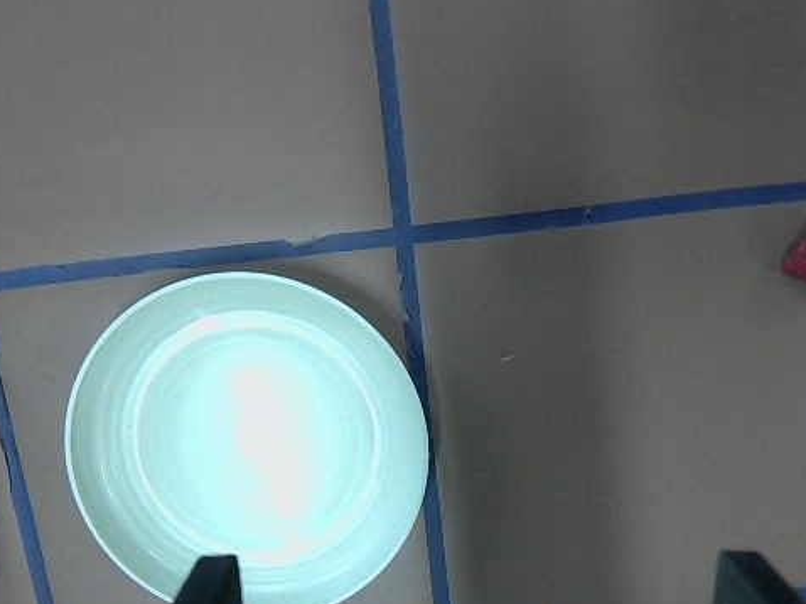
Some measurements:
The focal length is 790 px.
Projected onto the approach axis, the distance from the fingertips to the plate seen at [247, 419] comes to twenty-eight centimetres.
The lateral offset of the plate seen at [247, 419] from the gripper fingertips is eleven centimetres left.
